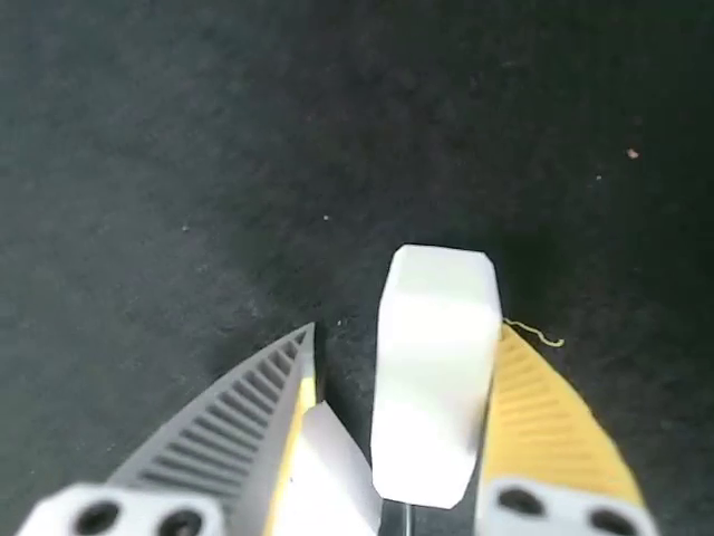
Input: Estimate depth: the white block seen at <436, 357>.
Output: 11.4 cm
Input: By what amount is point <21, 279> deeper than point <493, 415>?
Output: 7.5 cm
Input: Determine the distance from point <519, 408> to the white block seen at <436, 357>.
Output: 2.1 cm
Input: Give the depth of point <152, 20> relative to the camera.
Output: 13.7 cm
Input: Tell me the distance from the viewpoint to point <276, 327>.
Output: 15.9 cm
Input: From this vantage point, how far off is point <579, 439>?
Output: 9.0 cm
